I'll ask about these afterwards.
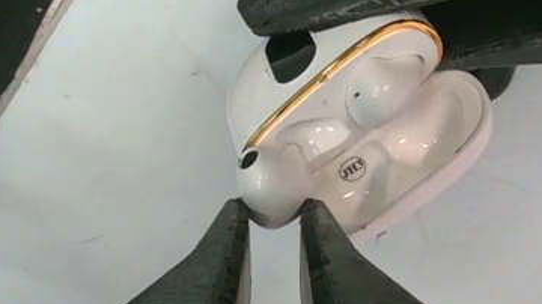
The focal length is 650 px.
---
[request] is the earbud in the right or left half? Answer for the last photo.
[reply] Right.
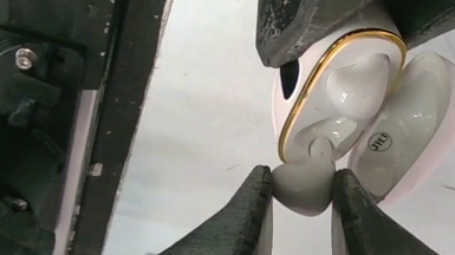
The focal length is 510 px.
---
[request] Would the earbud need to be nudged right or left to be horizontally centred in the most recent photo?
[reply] Left.
